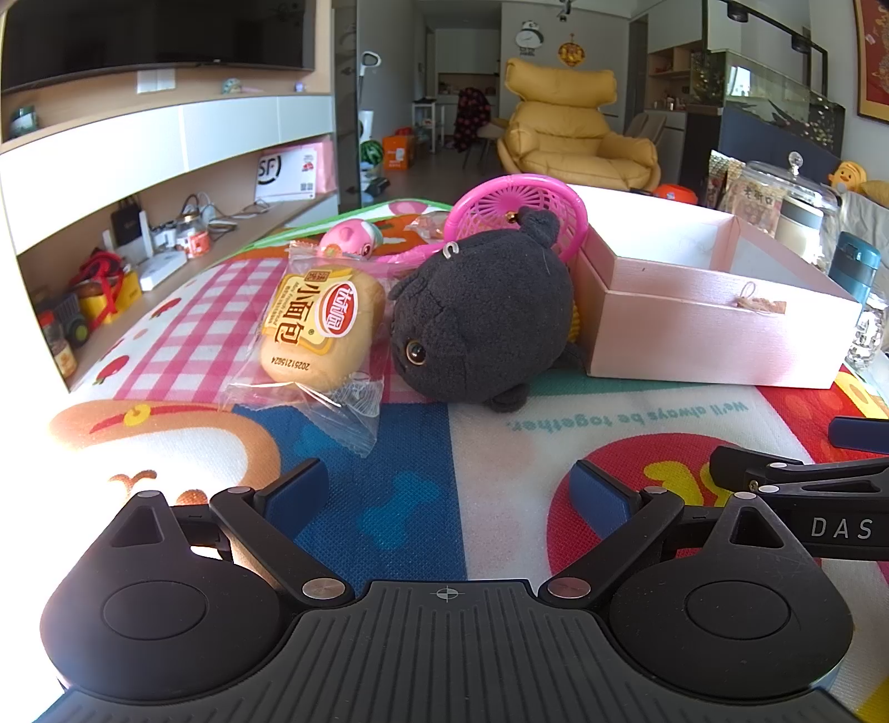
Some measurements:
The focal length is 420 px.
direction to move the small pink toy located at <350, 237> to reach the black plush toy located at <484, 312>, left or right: right
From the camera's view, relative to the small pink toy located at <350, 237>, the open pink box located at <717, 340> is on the right.
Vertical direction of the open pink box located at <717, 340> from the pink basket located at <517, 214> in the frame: down
